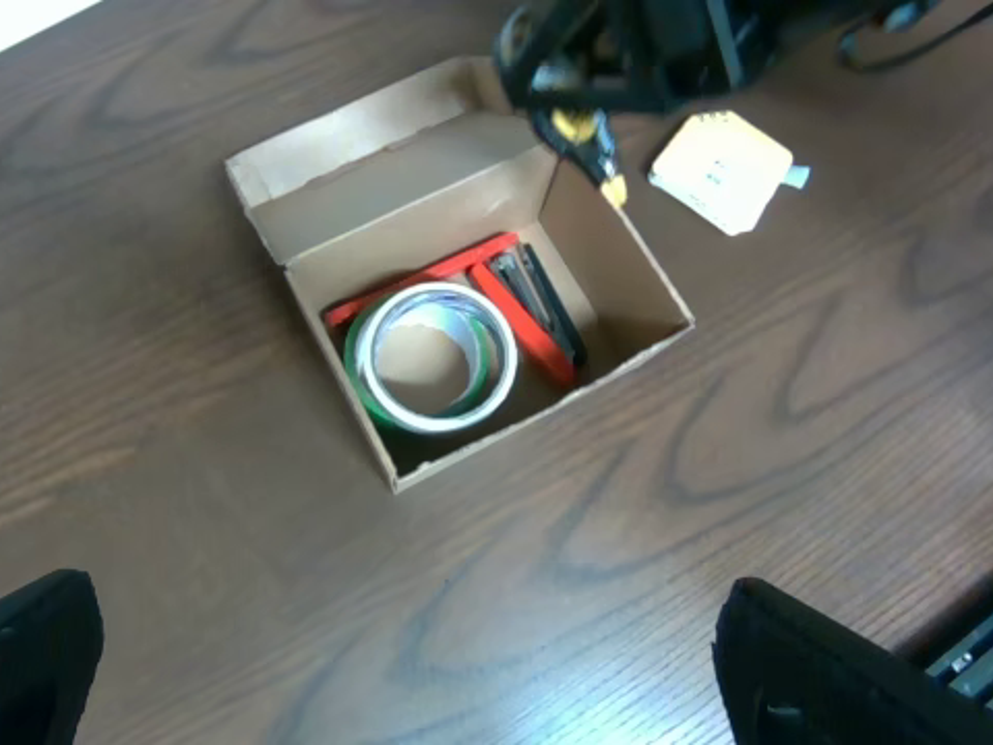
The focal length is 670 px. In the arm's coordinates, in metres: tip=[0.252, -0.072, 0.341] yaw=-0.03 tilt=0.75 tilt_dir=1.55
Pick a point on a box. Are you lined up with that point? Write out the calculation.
Box: at (420, 172)
Going straight down, the gripper lands at: (401, 584)
Error right in the picture ≈ 0.009 m
Error up in the picture ≈ 0.251 m
Picture right, in the arm's axes = (cos(yaw), sin(yaw)) = (cos(-0.03), sin(-0.03)) = (1.000, -0.030)
Picture up, in the arm's axes = (-sin(yaw), cos(yaw)) = (0.030, 1.000)
Move = error right × picture right + error up × picture up = 0.009 × (1.000, -0.030) + 0.251 × (0.030, 1.000) = (0.017, 0.251) m
Target = tip + move = (0.252, -0.072) + (0.017, 0.251) = (0.269, 0.179) m
Distance to move = √(0.017² + 0.251²) = 0.252 m
Lined up (within 0.02 m)? 0.252 ≥ 0.02, so no
